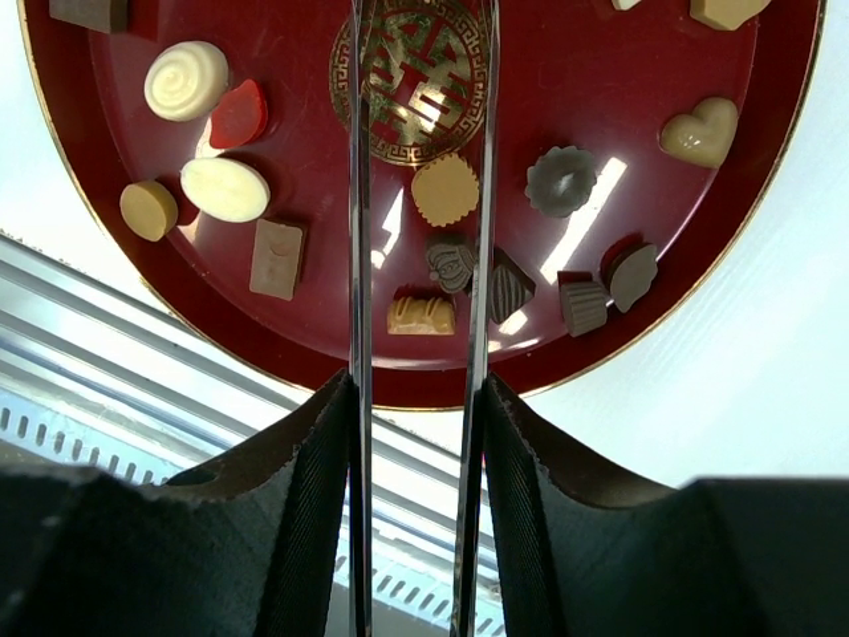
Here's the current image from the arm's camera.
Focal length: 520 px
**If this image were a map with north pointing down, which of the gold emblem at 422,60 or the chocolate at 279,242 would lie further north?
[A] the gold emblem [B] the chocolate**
[B]

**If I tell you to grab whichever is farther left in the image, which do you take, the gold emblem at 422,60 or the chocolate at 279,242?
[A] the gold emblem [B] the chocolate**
[B]

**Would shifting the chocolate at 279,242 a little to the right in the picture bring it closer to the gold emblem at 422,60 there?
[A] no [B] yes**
[B]

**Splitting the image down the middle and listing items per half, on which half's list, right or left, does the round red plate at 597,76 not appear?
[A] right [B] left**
[B]

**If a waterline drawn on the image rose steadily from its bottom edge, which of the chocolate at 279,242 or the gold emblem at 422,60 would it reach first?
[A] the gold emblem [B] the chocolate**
[B]

